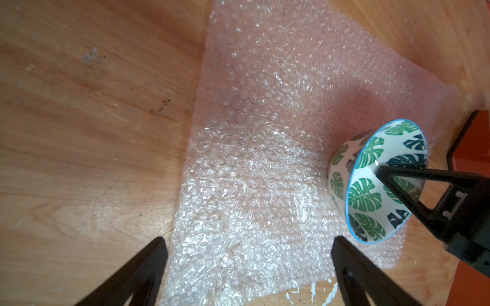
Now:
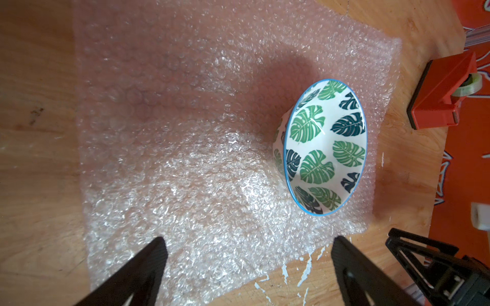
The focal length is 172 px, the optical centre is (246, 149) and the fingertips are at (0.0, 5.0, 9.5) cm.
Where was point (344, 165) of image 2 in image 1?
[394, 201]
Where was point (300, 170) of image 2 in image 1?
[348, 194]
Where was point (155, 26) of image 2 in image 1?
[261, 48]
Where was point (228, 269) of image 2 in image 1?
[271, 273]
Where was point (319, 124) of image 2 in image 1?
[375, 155]
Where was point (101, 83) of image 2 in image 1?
[215, 88]
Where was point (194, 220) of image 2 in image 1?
[254, 220]
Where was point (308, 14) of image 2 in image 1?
[375, 53]
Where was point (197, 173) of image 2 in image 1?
[264, 177]
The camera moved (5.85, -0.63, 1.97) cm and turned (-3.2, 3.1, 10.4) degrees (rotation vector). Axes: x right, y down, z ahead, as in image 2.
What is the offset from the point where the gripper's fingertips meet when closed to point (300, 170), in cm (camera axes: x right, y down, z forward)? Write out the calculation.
Same point in image 1: (348, 194)
Lens distortion: small
With the camera's turn undone = (348, 194) rotated by (3.2, -3.1, -10.4) degrees = (340, 165)
Parallax in x = 340 - 300 = 40 px
Pixels from centre = 340 - 246 = 94 px
Depth = (focal length × move right - pixels from centre × move ahead) / parallax = (172 × 5.85 - 94 × 1.97) / 40 = (1006.2 - 185.18) / 40 = 821.02 / 40 = 20.5 cm
Right of the camera = (x - centre x) × depth / focal length = (300 - 246) × 20.5 / 172 = 6.4 cm
Down from the camera = (y - centre y) × depth / focal length = (170 - 149) × 20.5 / 172 = 2.5 cm
Offset = (right, down, depth) - fingertips = (6.4, 2.5, 20.5) - (0.0, 5.0, 9.5) = (6.4, -2.5, 11.0) cm
If I closed now, would that point be between the fingertips? no
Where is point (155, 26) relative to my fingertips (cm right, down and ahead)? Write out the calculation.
Same point in image 1: (261, 48)
Lens distortion: small
With the camera's turn undone = (261, 48) rotated by (3.2, -3.1, -10.4) degrees = (232, 34)
Parallax in x = 232 - 155 = 77 px
Pixels from centre = 232 - 246 = -14 px
Depth = (focal length × move right - pixels from centre × move ahead) / parallax = (172 × 5.85 - (-14) × 1.97) / 77 = (1006.2 - (-27.58)) / 77 = 1033.78 / 77 = 13.4 cm
Right of the camera ≈ -7.0 cm
Down from the camera ≈ -9.0 cm
Offset = (right, down, depth) - fingertips = (-7.0, -9.0, 13.4) - (0.0, 5.0, 9.5) = (-7.0, -14.0, 3.9) cm
If I closed now, would that point be between the fingertips? no
